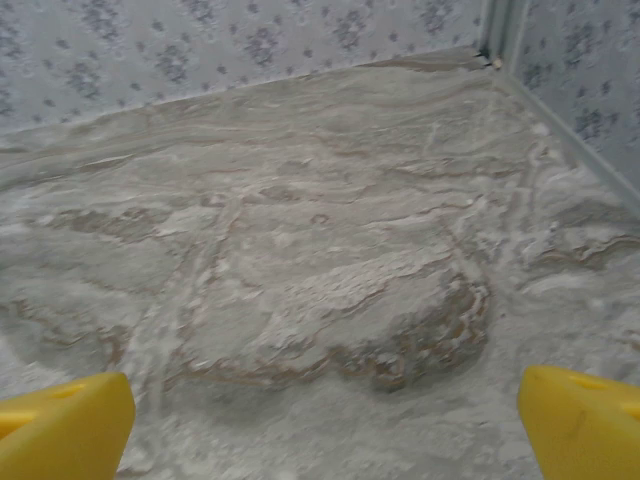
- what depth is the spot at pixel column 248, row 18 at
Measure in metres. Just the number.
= 0.446
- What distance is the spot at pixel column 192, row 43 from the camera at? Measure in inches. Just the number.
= 17.9
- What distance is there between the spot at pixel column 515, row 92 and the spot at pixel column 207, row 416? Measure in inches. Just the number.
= 16.8
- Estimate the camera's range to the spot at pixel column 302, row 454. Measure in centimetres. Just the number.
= 21.0
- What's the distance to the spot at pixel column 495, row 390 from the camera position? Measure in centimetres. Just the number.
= 21.9
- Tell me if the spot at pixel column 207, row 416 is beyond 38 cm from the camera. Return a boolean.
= False
